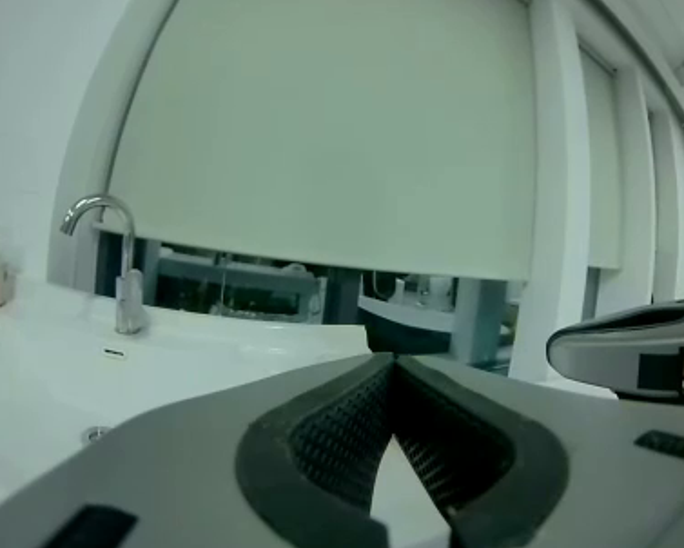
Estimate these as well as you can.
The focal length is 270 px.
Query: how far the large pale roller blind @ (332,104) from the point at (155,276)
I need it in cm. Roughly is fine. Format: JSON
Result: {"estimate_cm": 108}
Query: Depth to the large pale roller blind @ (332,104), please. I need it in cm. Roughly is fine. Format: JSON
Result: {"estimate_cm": 74}
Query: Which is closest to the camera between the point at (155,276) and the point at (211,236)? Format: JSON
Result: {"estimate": "point at (211,236)"}
